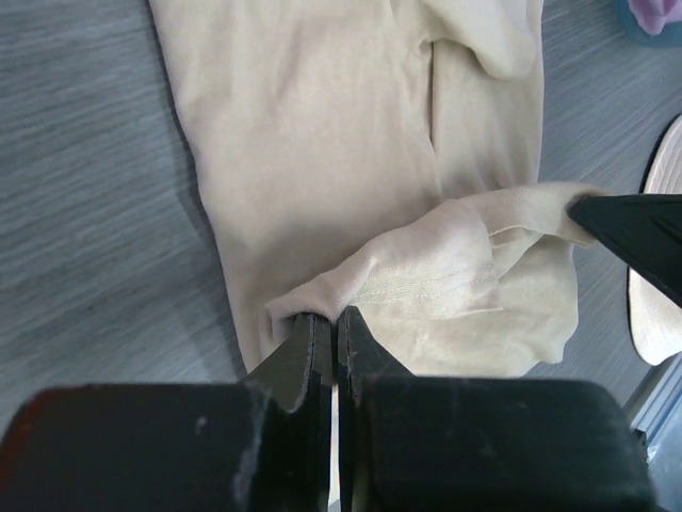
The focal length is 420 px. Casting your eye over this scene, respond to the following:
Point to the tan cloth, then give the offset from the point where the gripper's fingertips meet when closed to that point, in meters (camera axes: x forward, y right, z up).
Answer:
(310, 140), offset (0.033, -0.010, 0.070)

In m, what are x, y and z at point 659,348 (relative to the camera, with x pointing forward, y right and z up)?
(0.471, 0.361, -0.102)

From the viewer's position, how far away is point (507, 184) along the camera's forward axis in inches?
10.11

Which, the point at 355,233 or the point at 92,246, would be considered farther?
the point at 355,233

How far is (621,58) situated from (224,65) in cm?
34.7

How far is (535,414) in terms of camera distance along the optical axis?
0.032m

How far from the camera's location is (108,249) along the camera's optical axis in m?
0.149

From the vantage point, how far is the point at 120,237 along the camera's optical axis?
151mm

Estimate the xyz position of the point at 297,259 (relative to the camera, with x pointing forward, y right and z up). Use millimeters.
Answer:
(185, -19, -1)

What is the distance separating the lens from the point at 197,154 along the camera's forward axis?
0.158 metres

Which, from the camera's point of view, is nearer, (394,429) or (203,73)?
(394,429)

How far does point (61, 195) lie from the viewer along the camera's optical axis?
0.138 meters

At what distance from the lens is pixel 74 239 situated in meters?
0.142

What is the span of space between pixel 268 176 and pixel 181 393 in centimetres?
14.8

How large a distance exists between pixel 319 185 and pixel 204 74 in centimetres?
6.4

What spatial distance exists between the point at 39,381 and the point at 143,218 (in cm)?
6.6

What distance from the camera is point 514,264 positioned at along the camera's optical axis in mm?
226
